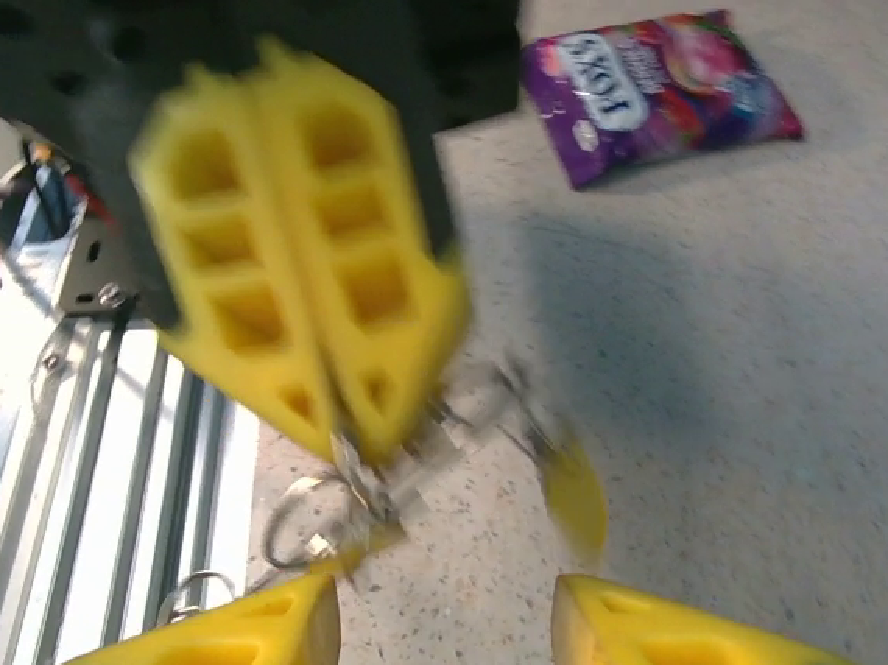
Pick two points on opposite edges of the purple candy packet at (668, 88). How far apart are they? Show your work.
Actual size ≈ 15.1 cm
Endpoints: (541, 117), (761, 68)
Apparent size = sqrt((761 - 541)^2 + (117 - 68)^2) = 225 px
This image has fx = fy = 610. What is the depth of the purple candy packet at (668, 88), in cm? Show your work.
Depth = focal length * actual size / apparent size = 610 * 15.1 / 225 = 40.9 cm
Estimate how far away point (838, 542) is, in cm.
29.3
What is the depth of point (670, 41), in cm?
41.8
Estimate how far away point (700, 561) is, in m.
0.29
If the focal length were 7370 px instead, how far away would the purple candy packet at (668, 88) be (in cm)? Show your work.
Depth = focal length * actual size / apparent size = 7370 * 15.1 / 225 = 494.6 cm
